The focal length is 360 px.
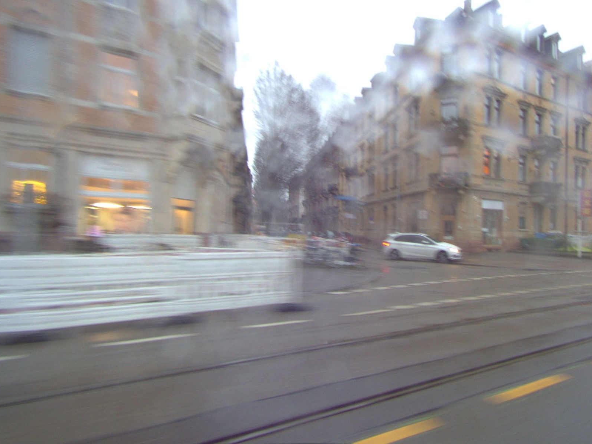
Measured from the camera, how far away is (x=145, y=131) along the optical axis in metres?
15.3

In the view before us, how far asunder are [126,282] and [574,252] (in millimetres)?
26131

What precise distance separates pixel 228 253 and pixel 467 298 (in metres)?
5.58

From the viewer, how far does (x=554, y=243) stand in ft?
87.8

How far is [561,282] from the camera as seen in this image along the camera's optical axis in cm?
1108

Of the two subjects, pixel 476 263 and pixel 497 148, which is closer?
pixel 476 263

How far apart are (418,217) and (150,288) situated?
21105 mm

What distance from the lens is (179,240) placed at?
7.55 m

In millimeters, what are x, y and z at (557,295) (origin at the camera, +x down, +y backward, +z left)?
(1771, -8915, -6607)

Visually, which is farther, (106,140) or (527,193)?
(527,193)

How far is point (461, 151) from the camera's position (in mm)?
25388

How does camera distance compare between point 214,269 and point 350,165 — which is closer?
point 214,269

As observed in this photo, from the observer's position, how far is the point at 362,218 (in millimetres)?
37952

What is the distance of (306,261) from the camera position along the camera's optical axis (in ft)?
55.8

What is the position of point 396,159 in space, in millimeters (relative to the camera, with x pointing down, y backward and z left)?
(-5418, -32619, -9087)

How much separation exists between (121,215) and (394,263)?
16.8 meters

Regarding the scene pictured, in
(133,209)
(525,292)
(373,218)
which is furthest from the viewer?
(373,218)

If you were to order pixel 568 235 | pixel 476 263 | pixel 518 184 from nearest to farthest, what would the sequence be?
pixel 476 263 < pixel 568 235 < pixel 518 184

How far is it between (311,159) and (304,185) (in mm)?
1603

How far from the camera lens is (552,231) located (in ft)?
95.4

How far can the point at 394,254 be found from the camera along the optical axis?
21.1m

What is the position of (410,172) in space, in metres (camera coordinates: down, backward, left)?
(-3.83, -29.02, -9.26)

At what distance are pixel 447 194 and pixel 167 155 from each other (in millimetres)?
19210
